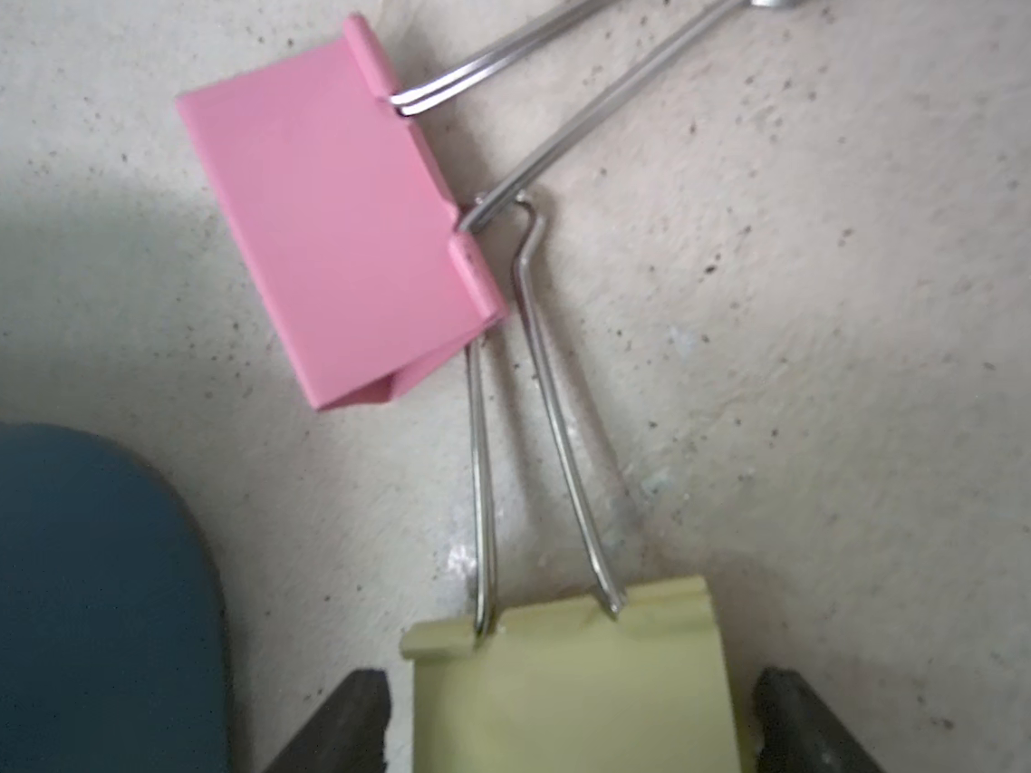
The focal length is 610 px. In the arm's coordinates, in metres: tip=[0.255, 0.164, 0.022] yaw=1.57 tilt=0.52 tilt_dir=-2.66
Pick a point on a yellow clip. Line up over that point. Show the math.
Yellow clip: at (579, 757)
Spot straight below the gripper: (576, 714)
Gap right in the image ≈ 0.002 m
Gap up in the image ≈ -0.002 m
Image right, in the arm's axes = (cos(yaw), sin(yaw)) = (cos(1.57), sin(1.57)) = (0.001, 1.000)
Image up, in the arm's axes = (-sin(yaw), cos(yaw)) = (-1.000, 0.001)
Move = gap right · image right + gap up · image up = 0.002 · (0.001, 1.000) + (-0.002) · (-1.000, 0.001) = (0.002, 0.002) m
Goal = tip + move = (0.255, 0.164) + (0.002, 0.002) = (0.257, 0.166) m
Distance to move = √(0.002² + 0.002²) = 0.003 m
Lined up to begin with (within 0.02 m)? 0.003 < 0.02, so yes
